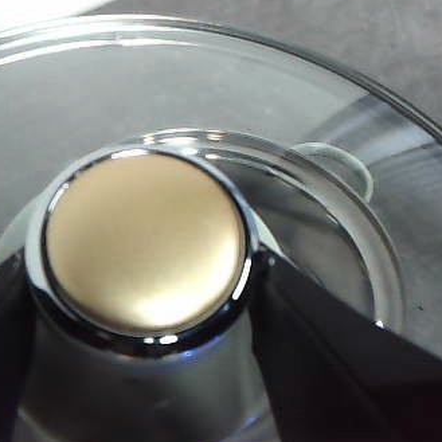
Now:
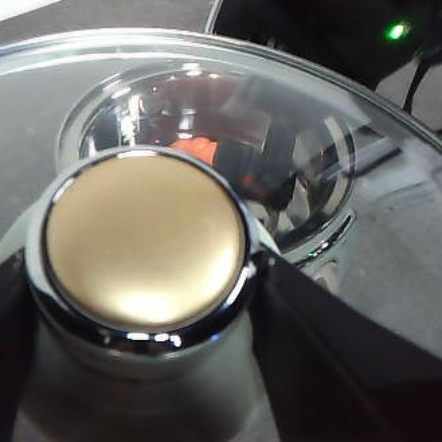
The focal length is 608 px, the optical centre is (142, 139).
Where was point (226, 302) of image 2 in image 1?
moved
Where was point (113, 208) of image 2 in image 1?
moved
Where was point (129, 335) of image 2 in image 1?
moved
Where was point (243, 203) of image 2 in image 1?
moved
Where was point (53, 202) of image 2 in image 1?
moved
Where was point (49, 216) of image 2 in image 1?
moved
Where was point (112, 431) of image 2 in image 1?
moved
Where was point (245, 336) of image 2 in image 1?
moved
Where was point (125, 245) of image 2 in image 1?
moved
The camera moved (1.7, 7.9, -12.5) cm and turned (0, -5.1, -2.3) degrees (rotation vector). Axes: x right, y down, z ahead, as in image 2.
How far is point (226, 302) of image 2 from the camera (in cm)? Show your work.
In image 1: it moved, so can't triangulate
Estimated depth ≈ 10.0 cm
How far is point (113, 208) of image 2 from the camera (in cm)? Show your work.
In image 1: it moved, so can't triangulate
Estimated depth ≈ 11.1 cm
